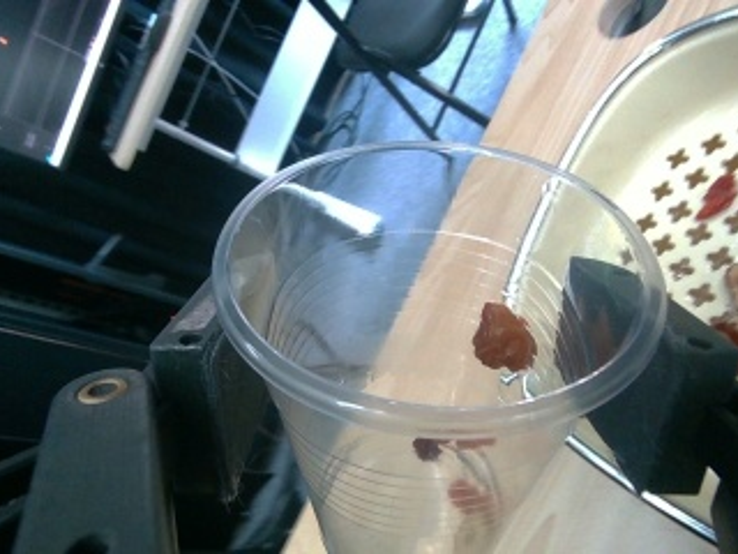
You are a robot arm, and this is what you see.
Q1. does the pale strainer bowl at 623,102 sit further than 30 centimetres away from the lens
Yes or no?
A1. no

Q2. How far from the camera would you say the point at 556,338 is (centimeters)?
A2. 10.9 centimetres

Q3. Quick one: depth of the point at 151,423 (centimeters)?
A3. 6.3 centimetres

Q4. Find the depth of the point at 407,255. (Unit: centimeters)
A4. 13.4 centimetres

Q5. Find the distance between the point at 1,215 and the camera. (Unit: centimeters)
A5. 160.3 centimetres

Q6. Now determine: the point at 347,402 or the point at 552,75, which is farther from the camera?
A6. the point at 552,75

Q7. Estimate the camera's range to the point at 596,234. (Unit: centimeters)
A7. 9.4 centimetres

